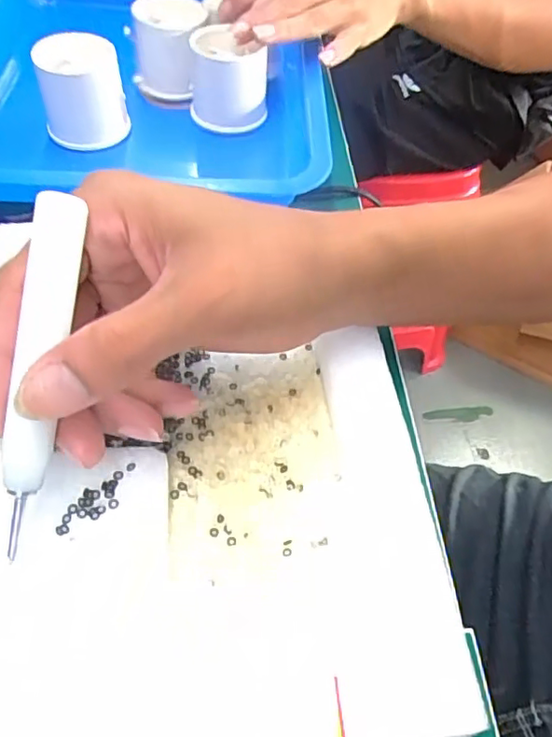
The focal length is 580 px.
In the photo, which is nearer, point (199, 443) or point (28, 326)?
point (28, 326)

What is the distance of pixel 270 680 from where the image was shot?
0.629 ft

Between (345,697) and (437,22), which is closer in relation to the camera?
(345,697)

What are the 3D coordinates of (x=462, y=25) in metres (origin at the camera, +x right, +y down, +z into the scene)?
(0.160, -0.295, 0.502)

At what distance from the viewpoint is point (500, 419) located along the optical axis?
3.869 feet

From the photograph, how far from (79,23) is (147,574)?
1.752 feet

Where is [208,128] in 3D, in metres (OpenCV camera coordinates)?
(-0.048, -0.169, 0.411)

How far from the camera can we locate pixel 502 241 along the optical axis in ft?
0.913

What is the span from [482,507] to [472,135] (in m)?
0.620

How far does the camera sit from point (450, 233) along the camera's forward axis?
25.8 centimetres

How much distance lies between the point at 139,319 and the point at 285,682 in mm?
127

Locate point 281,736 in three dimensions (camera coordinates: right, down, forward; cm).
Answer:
(0.2, 11.3, 17.8)

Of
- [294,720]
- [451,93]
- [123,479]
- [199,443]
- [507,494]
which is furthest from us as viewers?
[451,93]

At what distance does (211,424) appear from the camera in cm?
25.3

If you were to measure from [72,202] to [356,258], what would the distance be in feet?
0.338

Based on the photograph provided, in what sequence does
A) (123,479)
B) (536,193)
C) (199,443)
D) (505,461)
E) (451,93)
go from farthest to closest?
1. (505,461)
2. (451,93)
3. (536,193)
4. (199,443)
5. (123,479)

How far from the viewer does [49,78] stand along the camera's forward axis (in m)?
0.359

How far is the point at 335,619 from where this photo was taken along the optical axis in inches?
8.14

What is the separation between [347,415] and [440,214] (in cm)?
9.9

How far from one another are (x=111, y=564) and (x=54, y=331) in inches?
3.31

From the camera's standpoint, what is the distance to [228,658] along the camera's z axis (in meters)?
0.197

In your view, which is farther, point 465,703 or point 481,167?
point 481,167

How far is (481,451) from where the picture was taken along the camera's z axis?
44.05 inches
